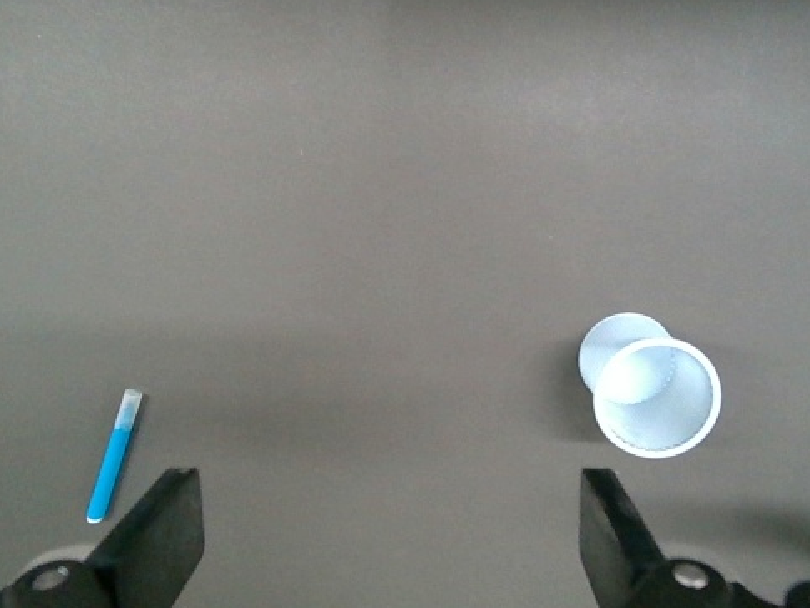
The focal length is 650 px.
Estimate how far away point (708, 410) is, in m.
0.458
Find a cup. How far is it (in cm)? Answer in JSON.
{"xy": [655, 386], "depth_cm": 54.4}
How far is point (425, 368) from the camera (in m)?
0.567
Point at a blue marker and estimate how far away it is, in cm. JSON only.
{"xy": [127, 411], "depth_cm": 58.0}
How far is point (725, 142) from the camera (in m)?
0.527
